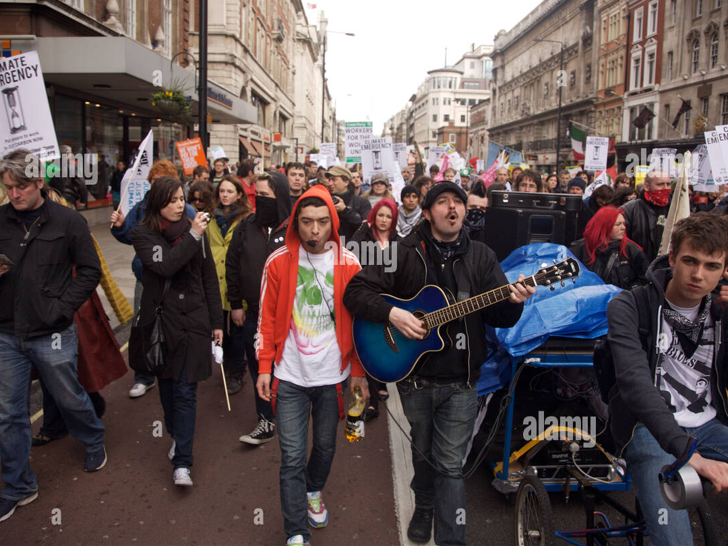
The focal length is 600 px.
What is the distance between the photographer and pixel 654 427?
2480 mm

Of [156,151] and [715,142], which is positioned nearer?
[715,142]

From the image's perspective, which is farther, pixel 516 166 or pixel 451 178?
pixel 516 166

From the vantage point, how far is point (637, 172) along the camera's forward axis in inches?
600

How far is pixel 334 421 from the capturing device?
362 centimetres

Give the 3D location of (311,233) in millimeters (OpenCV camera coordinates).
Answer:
(-299, -225, 3430)

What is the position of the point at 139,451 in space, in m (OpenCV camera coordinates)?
(-1.79, 1.43, 4.76)

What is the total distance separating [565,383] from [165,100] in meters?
12.5

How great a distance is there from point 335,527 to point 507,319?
174 centimetres

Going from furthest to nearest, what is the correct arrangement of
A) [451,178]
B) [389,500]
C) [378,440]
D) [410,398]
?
1. [451,178]
2. [378,440]
3. [389,500]
4. [410,398]

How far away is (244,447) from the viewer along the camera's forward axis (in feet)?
16.1

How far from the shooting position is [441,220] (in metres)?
3.34

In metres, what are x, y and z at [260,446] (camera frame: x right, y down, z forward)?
(-0.86, 1.44, 4.94)

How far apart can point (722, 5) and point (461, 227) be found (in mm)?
37048

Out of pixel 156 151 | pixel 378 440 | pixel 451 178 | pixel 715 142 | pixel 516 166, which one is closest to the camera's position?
pixel 378 440

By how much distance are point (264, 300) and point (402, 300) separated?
2.76 ft

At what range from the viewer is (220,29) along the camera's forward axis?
29.6 meters

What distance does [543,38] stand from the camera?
68566 mm

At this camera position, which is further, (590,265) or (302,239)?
(590,265)

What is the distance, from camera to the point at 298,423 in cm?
349

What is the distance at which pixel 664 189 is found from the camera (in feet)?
20.4

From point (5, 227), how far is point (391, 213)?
10.7 ft

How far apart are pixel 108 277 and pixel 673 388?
15.5 feet
